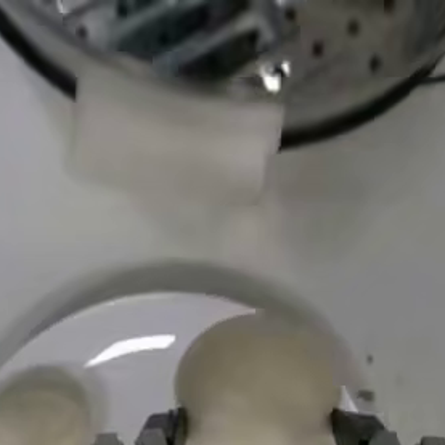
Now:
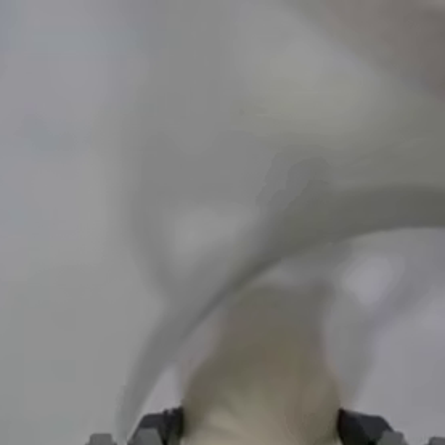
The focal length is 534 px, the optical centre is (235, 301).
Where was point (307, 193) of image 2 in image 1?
[87, 266]
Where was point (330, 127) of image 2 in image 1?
[101, 219]
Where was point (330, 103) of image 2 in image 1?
[101, 201]
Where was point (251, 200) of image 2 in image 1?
[45, 272]
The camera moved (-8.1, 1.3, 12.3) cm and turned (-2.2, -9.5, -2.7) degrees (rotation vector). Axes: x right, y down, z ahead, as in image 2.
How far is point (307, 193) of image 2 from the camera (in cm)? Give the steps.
In image 1: (87, 266)
Lens distortion: small
With the camera's turn undone = (87, 266) rotated by (2.2, 9.5, 2.7) degrees = (181, 242)
Parallax in x = 181 - 307 = -126 px
Pixels from centre = 181 - 235 = -54 px
Depth = (focal length · move right - pixels from centre · move ahead) / parallax = (534 · (-8.1) - (-54) · 12.3) / (-126) = (-4325.4 - (-664.2)) / (-126) = -3661.2 / (-126) = 29.1 cm
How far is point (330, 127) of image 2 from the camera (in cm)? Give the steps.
In image 1: (101, 219)
Lens distortion: small
With the camera's turn undone = (101, 219) rotated by (2.2, 9.5, 2.7) degrees = (196, 196)
Parallax in x = 196 - 330 = -134 px
Pixels from centre = 196 - 235 = -39 px
Depth = (focal length · move right - pixels from centre · move ahead) / parallax = (534 · (-8.1) - (-39) · 12.3) / (-134) = (-4325.4 - (-479.7)) / (-134) = -3845.7 / (-134) = 28.7 cm
